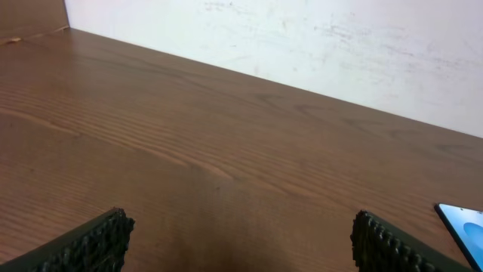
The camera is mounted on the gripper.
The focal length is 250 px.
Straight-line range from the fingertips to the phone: 15.6 in.
